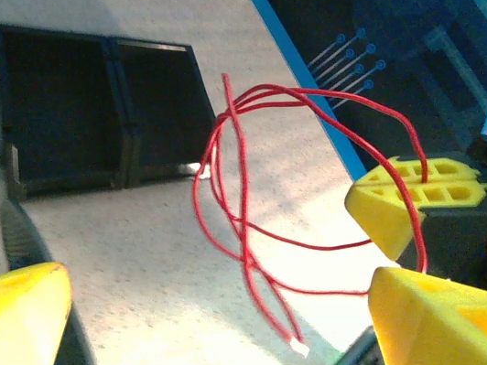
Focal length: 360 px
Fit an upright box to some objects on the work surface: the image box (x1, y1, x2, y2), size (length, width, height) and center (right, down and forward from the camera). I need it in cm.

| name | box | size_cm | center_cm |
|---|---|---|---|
| black plastic tray | [111, 38, 215, 187] | [17.2, 11.4, 8.0] | [-11.1, -8.5, 45.0] |

